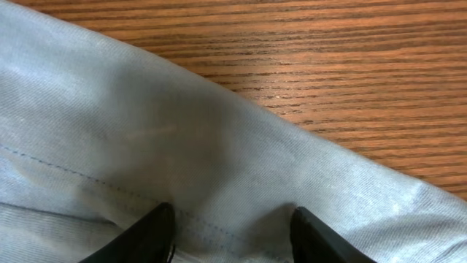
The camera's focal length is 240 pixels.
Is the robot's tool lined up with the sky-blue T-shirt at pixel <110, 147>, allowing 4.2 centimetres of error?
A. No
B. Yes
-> A
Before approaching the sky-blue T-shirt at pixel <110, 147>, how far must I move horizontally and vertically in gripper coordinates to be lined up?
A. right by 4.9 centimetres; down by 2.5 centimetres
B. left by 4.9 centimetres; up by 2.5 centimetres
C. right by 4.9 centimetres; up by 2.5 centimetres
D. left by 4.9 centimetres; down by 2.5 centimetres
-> B
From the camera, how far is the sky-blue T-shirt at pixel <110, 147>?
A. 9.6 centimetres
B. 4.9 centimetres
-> A
